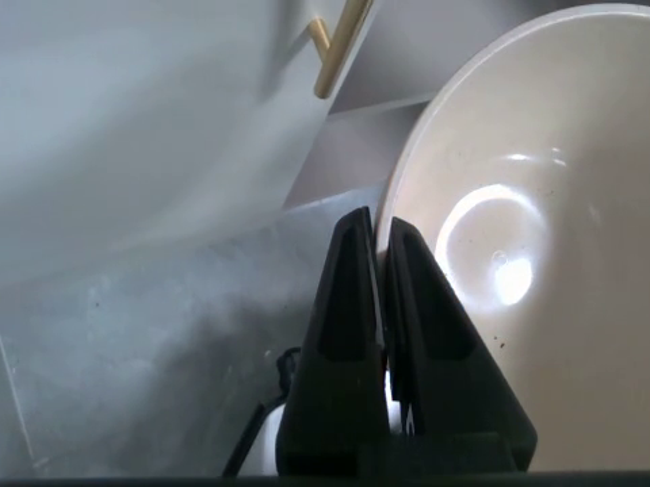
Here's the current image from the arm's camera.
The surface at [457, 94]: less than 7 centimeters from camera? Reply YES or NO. NO.
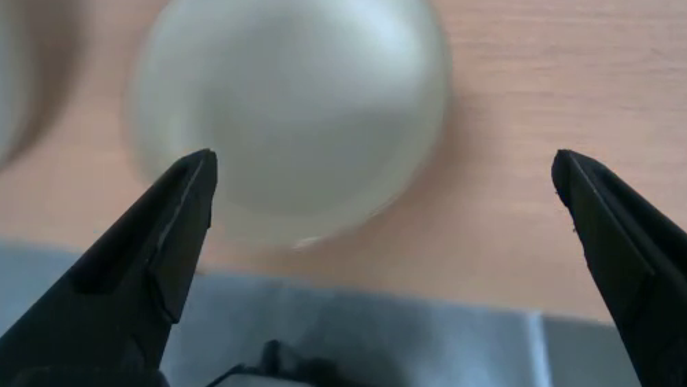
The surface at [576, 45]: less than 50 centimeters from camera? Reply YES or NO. YES.
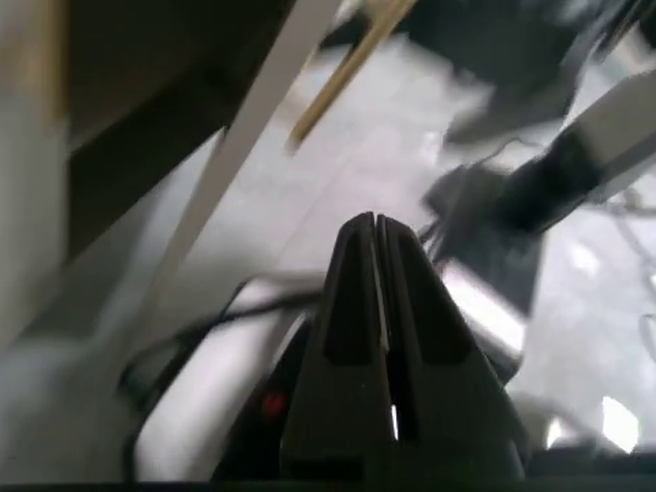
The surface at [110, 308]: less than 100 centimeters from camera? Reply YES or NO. YES.
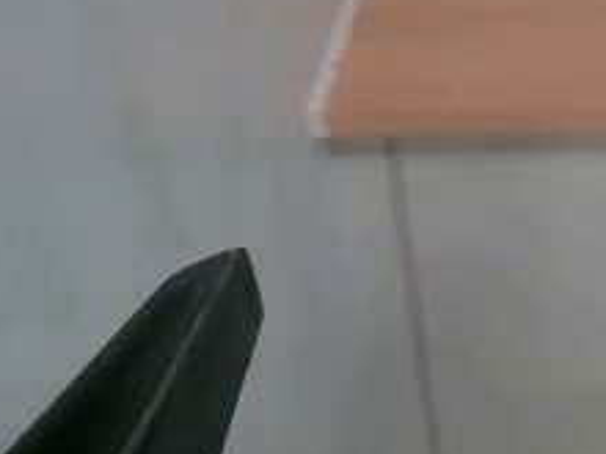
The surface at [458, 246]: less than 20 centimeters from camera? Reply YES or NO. NO.
